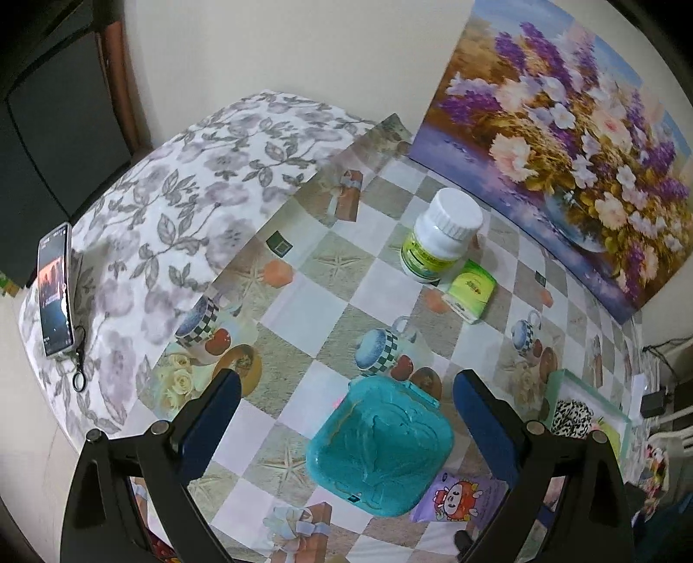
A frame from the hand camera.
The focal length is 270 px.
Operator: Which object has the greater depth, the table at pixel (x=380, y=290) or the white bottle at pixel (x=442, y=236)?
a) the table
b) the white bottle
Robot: a)
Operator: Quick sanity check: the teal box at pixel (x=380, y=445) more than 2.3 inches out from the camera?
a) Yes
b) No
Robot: a)
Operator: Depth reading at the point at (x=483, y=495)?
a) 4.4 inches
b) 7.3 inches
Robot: b)
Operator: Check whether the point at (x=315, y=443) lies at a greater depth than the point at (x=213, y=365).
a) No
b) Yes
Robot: a)
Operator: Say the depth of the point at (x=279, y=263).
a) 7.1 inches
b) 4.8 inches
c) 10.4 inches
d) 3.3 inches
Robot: c)
